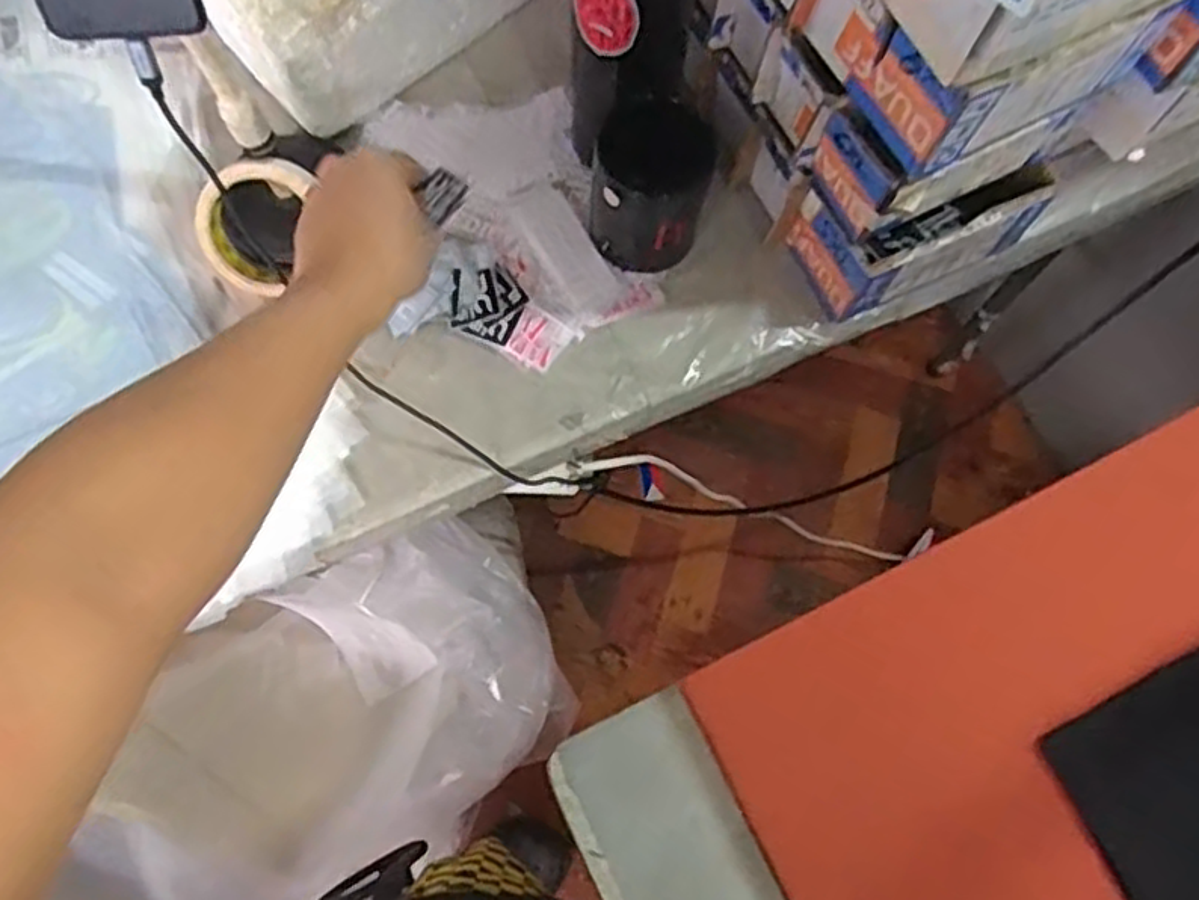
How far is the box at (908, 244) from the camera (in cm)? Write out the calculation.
Endpoints: (806, 278), (1050, 170)
Real size ≈ 18.7 cm
Apparent size = √((1050 - 806)² + (278 - 170)²) = 267 px
Focal length ≈ 900 px
Distance = focal length · real size / apparent size = 900 · 18.7 / 267 = 63.0 cm
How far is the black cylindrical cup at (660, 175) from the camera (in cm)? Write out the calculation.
Endpoints: (652, 98), (652, 273)
Real size ≈ 12.1 cm
Apparent size = 273 - 98 = 175 px
Distance = focal length · real size / apparent size = 900 · 12.1 / 175 = 62.2 cm
